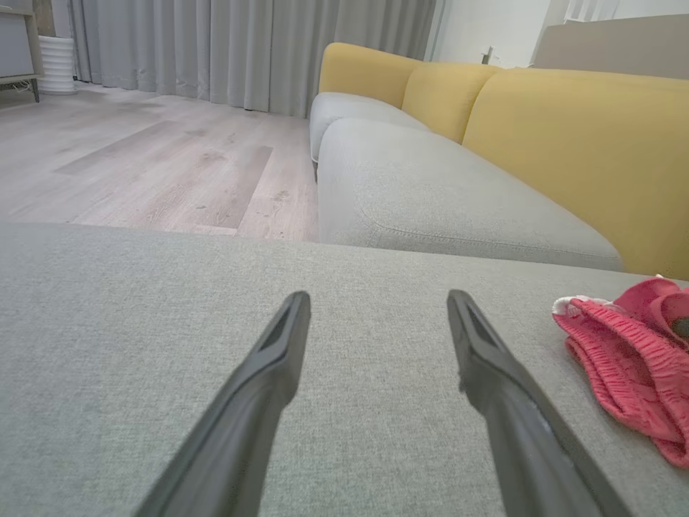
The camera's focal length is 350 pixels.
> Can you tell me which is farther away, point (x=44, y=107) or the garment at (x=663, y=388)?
point (x=44, y=107)
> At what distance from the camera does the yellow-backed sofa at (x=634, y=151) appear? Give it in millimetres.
about 697mm
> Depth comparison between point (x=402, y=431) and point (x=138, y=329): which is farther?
point (x=138, y=329)
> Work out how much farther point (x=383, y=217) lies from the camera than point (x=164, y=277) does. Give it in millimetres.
about 303mm
